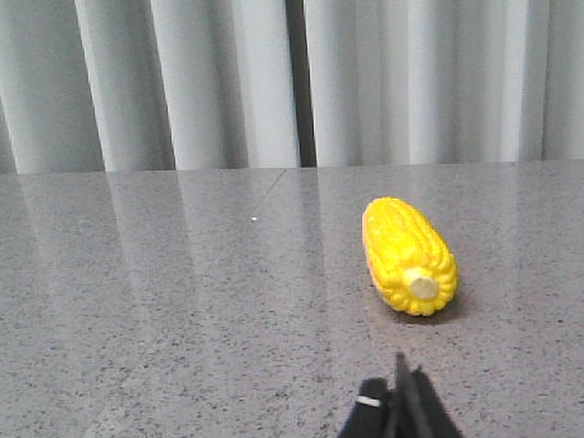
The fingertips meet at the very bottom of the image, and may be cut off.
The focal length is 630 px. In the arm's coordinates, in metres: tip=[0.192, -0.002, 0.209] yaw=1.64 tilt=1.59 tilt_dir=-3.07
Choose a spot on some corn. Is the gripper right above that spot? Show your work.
Corn: at (409, 252)
Where the gripper would land: below the image
Offset right in the image ≈ 0.004 m
Offset up in the image ≈ 0.242 m
Image right, in the arm's axes = (cos(yaw), sin(yaw)) = (cos(1.64), sin(1.64)) = (-0.069, 0.998)
Image up, in the arm's axes = (-sin(yaw), cos(yaw)) = (-0.998, -0.069)
Move = offset right × image right + offset up × image up = 0.004 × (-0.069, 0.998) + 0.242 × (-0.998, -0.069) = (-0.242, -0.013) m
Goal = tip + move = (0.192, -0.002) + (-0.242, -0.013) = (-0.050, -0.015) m
Distance to move = √((-0.242)² + (-0.013)²) = 0.242 m
Lined up (within 0.02 m)? 0.242 ≥ 0.02, so no
